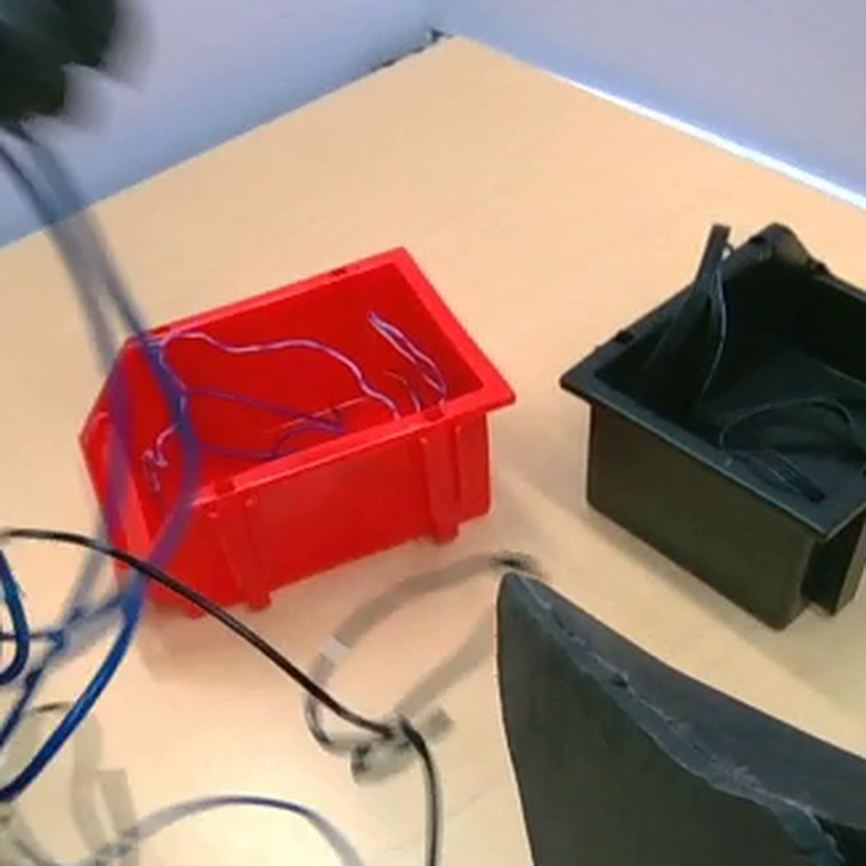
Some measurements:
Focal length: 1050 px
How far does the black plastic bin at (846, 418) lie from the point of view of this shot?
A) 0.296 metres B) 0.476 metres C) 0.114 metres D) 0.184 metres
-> B)
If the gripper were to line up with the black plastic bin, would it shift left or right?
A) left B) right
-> B)
